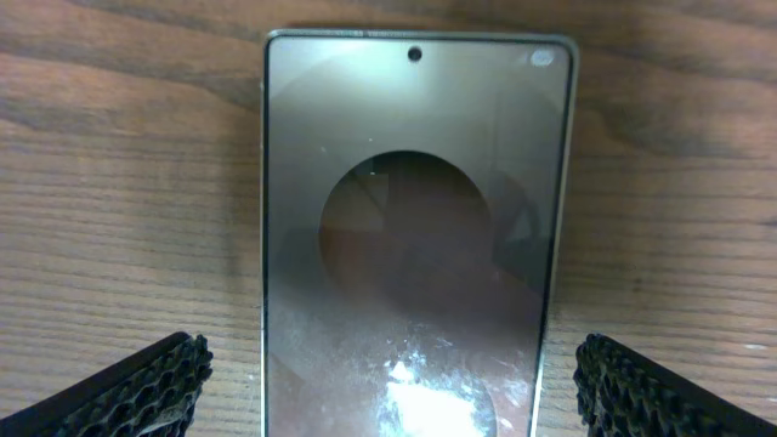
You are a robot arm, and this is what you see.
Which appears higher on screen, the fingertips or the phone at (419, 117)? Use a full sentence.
In the camera image, the phone at (419, 117) appears higher than the fingertips.
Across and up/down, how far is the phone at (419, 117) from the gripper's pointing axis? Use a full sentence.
Aligning the claw with the phone at (419, 117) in the tool frame takes 0.8 centimetres to the right and 5.2 centimetres up.
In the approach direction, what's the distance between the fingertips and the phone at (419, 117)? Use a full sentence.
Measured along the approach axis, the fingertips are short of the phone by 2.9 centimetres.
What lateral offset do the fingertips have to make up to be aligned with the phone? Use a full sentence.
I need to move sideways to line up with the phone, and the move is 0.8 centimetres to the right.
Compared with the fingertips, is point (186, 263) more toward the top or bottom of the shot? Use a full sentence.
Point (186, 263) is closer to the top edge than the fingertips.
